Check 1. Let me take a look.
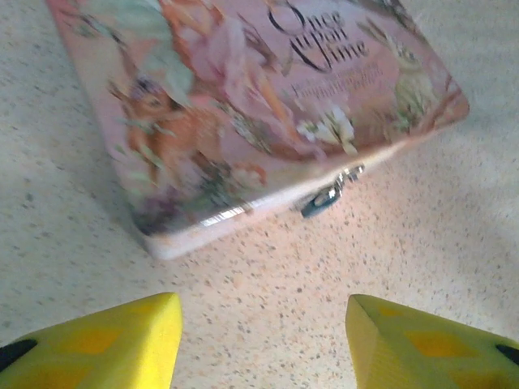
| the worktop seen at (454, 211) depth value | 30.3 cm. |
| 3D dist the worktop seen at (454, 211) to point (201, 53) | 27.2 cm. |
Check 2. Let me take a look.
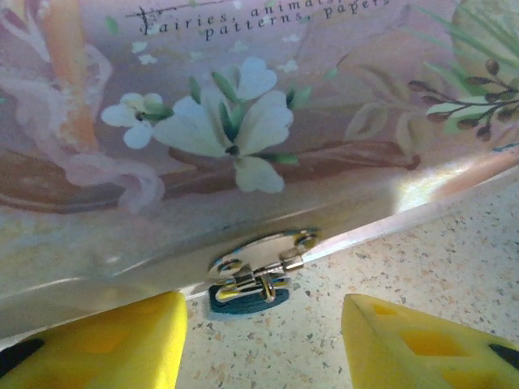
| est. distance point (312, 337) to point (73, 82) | 11.7 cm. |
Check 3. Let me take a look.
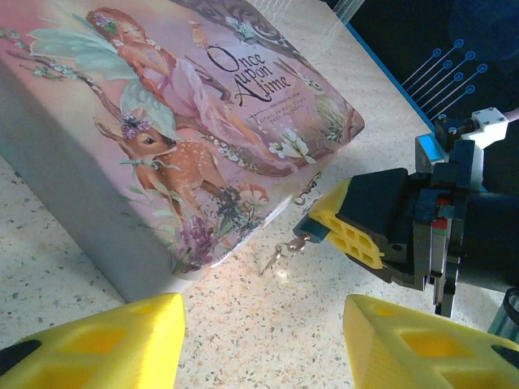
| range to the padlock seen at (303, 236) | 23.1 cm. |
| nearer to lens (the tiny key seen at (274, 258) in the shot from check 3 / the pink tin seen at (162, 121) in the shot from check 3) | The pink tin. |
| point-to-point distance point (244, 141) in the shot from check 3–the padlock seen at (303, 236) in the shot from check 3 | 8.4 cm. |
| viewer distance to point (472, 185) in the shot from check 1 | 32.1 cm. |
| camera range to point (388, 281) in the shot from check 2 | 13.6 cm. |
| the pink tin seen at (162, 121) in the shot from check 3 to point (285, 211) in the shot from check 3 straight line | 16.7 cm. |
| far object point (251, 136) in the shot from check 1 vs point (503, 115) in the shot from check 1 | Point (503, 115) in the shot from check 1. |
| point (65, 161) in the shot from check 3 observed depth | 14.8 cm. |
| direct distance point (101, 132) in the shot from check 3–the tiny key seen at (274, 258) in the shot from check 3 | 17.1 cm. |
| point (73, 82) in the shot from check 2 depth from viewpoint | 6.2 cm. |
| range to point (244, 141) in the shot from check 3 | 19.3 cm. |
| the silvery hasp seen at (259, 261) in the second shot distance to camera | 6.6 cm. |
